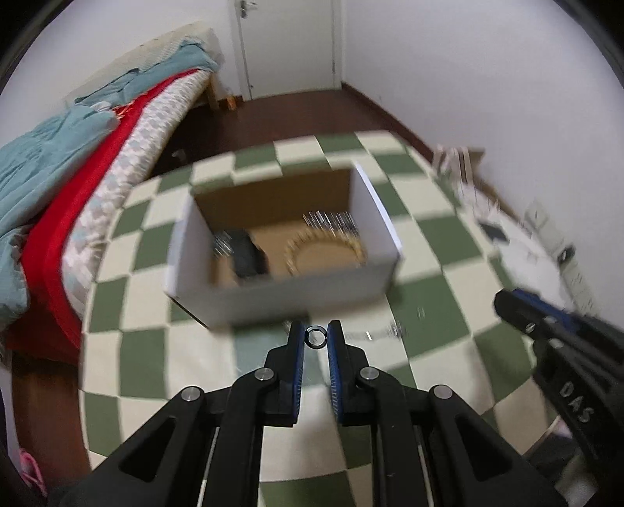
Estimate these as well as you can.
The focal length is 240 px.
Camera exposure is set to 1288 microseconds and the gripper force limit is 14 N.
Distance of point (363, 92) from camera < 60 cm? True or false? Answer: False
From the camera's point of view, is the white cardboard box at (289, 293) more than 30 cm away? True or false? Answer: False
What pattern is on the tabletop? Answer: Green and cream checks
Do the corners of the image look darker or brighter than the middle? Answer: Darker
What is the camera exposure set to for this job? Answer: The camera exposure is set to 1288 microseconds.
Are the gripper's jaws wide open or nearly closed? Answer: Nearly closed
